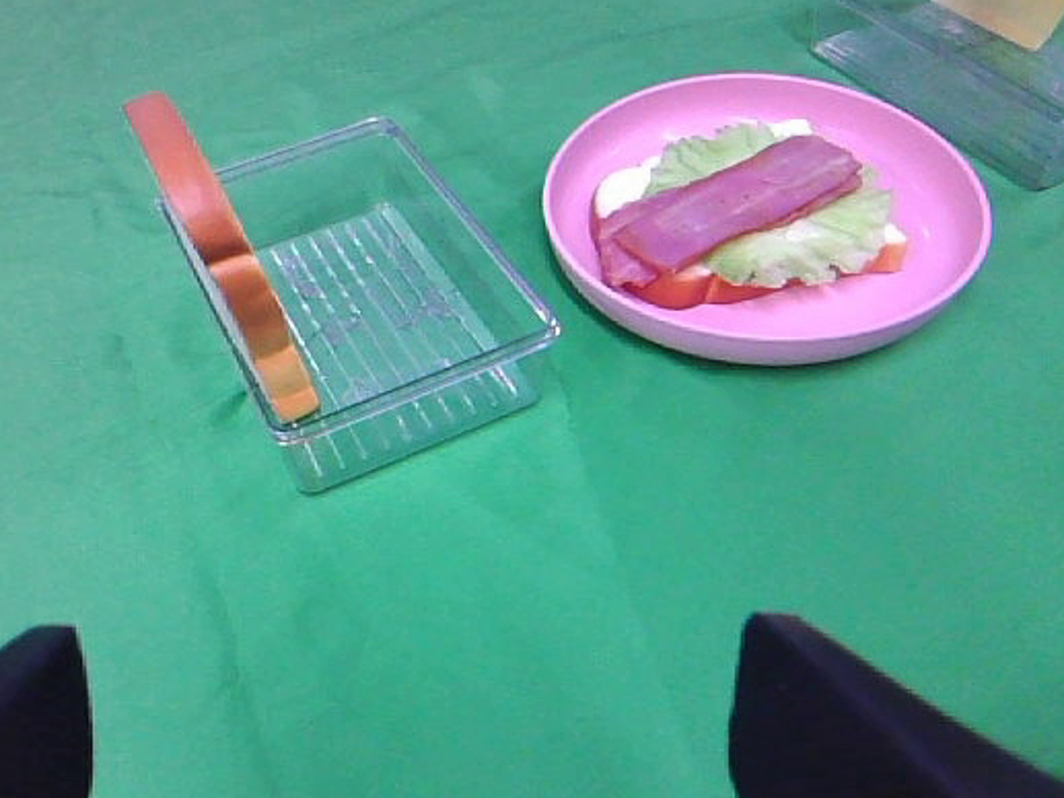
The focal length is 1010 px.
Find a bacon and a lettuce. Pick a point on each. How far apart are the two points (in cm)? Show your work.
Bacon: at (665, 231), depth ≈ 48.9 cm
Lettuce: at (830, 243), depth ≈ 48.7 cm
Offset across the image ≈ 7.7 cm
Depth offset = 48.9 - 48.7 = 0.2 cm
Total distance = sqrt(offset across the image^2 + depth offset^2) = sqrt(7.7^2 + 0.2^2) = 7.7 cm
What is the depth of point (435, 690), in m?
0.382
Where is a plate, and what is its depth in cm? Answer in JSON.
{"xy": [853, 315], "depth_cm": 48.5}
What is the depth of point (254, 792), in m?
0.362
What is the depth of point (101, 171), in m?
0.619
